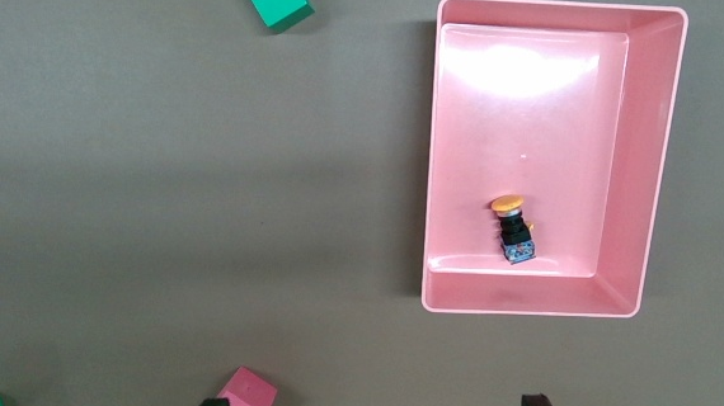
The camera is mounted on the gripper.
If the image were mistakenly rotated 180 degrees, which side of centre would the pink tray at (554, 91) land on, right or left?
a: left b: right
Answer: a
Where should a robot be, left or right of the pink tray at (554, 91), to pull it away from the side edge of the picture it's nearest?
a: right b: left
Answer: b
